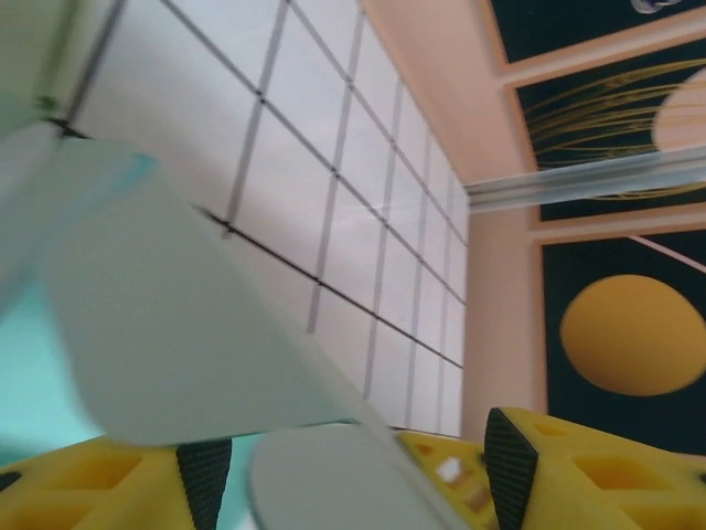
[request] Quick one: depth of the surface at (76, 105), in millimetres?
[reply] 193 millimetres.
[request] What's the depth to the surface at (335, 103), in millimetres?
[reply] 390 millimetres.
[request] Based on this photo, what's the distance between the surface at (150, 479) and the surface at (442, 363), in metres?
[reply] 0.551 metres
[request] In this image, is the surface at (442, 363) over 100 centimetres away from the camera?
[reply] No.
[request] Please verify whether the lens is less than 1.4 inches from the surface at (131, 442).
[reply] No.
